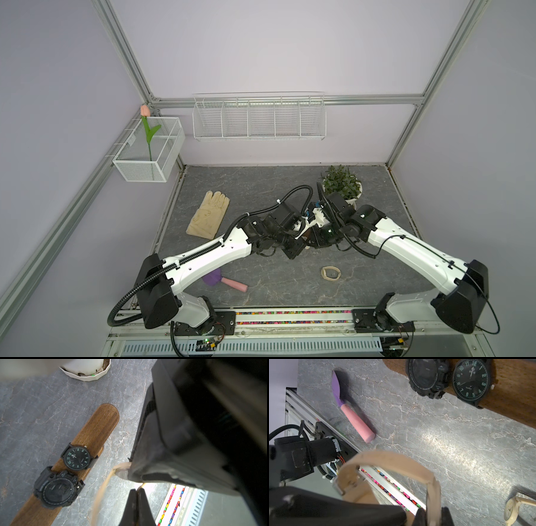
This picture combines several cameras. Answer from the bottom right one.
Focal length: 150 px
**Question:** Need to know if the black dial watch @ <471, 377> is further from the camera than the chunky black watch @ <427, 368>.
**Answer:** No.

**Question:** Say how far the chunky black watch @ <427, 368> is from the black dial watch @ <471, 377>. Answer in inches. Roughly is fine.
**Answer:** About 2 inches.

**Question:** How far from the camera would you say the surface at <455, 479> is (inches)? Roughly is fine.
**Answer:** About 10 inches.

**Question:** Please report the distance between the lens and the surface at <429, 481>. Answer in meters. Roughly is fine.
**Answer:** About 0.09 meters.

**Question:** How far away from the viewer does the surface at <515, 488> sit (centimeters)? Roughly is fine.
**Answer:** About 21 centimeters.

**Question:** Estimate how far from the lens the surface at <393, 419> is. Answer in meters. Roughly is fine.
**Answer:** About 0.33 meters.

